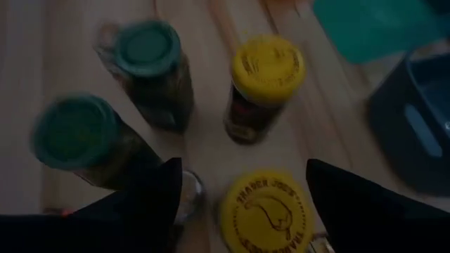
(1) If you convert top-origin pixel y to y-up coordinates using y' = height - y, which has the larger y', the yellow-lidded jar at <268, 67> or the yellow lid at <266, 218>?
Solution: The yellow-lidded jar.
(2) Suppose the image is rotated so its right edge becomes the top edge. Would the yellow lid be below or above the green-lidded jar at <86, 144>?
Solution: Above.
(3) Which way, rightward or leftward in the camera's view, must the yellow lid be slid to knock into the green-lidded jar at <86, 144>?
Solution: Leftward.
